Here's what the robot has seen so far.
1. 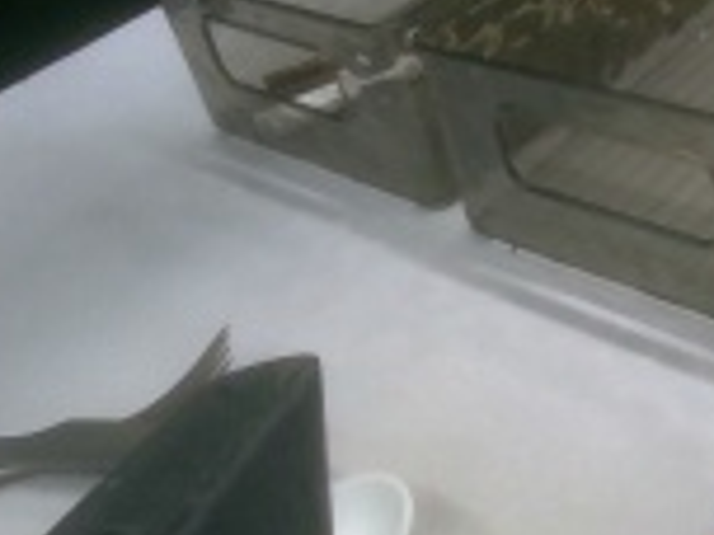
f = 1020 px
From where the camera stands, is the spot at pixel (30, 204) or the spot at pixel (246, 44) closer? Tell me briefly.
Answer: The spot at pixel (246, 44) sits closer.
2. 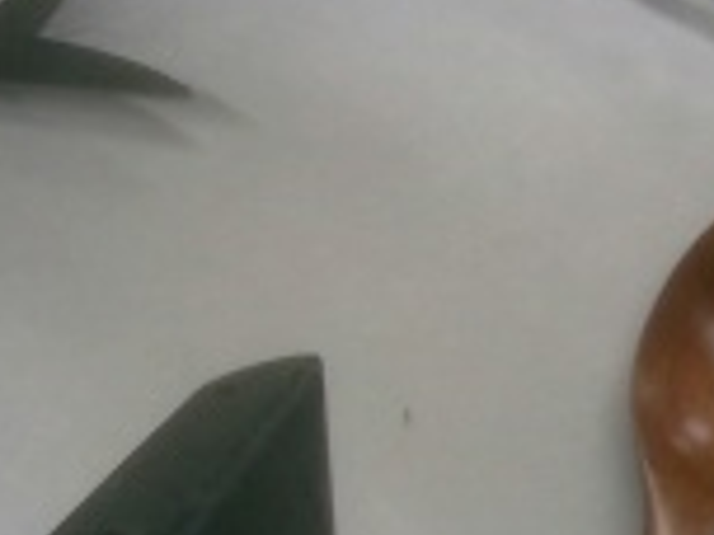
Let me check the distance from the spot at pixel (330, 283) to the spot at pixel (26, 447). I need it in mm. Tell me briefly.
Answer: Roughly 69 mm in a straight line.
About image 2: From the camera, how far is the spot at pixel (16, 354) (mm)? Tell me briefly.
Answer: Estimated at 233 mm.
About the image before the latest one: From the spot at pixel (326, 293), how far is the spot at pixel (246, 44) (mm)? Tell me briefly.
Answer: 112 mm
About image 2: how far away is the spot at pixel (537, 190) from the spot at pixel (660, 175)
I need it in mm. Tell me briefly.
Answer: Close to 27 mm.
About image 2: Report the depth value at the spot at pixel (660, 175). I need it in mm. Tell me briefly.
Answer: Estimated at 218 mm.
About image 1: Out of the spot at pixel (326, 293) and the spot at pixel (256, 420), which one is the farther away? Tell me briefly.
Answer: I'd go with the spot at pixel (326, 293).
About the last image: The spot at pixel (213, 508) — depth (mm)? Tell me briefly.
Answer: The spot at pixel (213, 508) sits about 75 mm away.
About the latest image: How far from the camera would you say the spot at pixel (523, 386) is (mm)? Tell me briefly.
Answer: Depth: 199 mm.
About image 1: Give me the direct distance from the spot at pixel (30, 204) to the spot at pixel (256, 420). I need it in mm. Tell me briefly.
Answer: That's roughly 426 mm.
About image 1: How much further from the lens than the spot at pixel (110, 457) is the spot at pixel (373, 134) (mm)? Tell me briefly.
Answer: by 63 mm
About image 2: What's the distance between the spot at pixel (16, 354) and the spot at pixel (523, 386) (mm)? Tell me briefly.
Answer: Estimated: 108 mm.
